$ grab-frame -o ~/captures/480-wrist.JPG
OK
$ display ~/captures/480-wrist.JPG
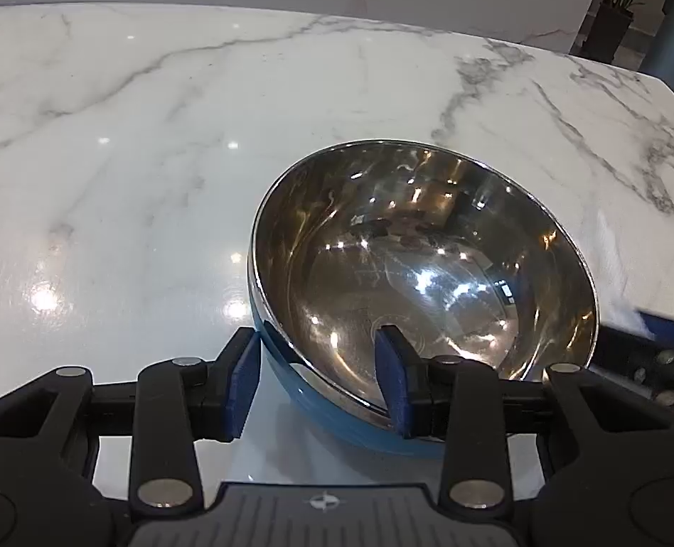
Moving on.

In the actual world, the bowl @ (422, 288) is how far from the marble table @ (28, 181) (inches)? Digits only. 8.4
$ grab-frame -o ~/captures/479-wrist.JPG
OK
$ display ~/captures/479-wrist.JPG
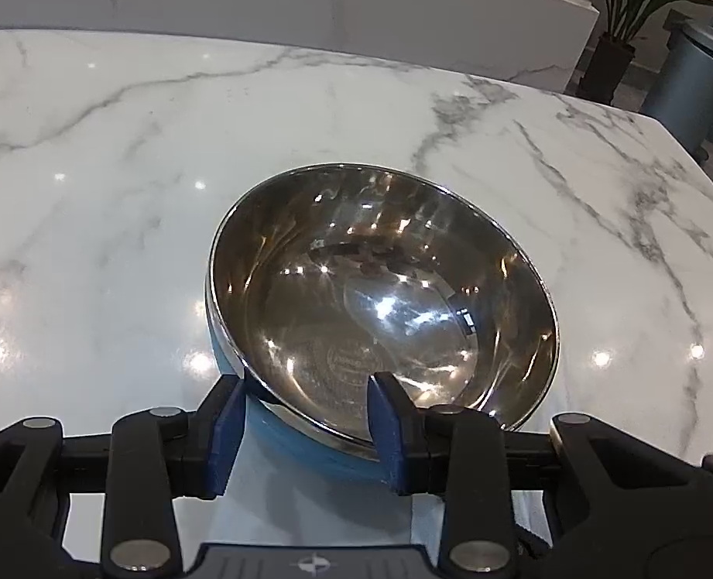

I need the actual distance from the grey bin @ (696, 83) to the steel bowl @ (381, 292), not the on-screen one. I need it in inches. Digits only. 68.5
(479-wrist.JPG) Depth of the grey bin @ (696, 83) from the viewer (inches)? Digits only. 57.9
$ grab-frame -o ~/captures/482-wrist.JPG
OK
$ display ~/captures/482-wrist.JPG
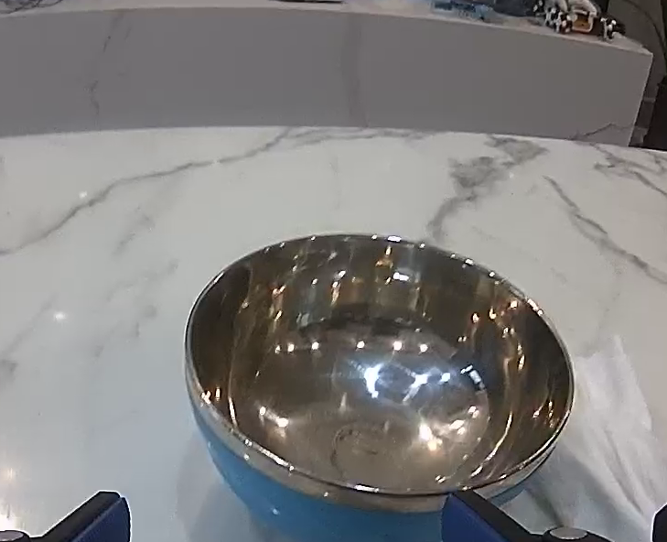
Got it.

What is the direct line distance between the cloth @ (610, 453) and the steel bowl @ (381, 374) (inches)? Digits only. 4.0
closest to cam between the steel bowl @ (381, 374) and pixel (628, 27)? steel bowl @ (381, 374)
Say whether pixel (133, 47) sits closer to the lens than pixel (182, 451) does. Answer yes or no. No.
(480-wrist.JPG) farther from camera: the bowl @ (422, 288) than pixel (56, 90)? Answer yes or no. No.
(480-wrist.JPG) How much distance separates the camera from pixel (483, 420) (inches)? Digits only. 3.2
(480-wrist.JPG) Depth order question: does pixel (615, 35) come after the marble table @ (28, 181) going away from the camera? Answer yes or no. Yes.
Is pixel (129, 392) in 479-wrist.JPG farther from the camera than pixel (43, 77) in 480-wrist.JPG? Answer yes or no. No.
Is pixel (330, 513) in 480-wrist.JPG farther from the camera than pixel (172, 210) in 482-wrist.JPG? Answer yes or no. No.
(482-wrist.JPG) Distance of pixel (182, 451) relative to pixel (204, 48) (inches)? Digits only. 48.5
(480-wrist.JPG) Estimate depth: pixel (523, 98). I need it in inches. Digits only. 16.7
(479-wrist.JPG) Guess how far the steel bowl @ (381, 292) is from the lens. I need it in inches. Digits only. 8.7
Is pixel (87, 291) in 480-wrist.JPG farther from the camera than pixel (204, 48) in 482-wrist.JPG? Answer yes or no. No.
